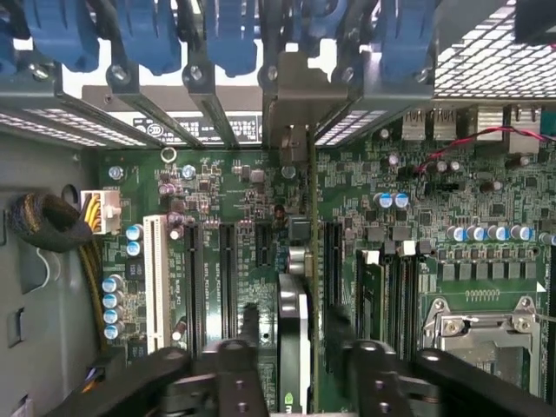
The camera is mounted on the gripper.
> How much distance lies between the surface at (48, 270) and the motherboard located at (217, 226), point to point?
That's roughly 8.6 cm.
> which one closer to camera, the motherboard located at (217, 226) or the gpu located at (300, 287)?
It looks like the gpu is nearer.
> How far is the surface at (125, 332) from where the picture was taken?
20.1 cm or so.
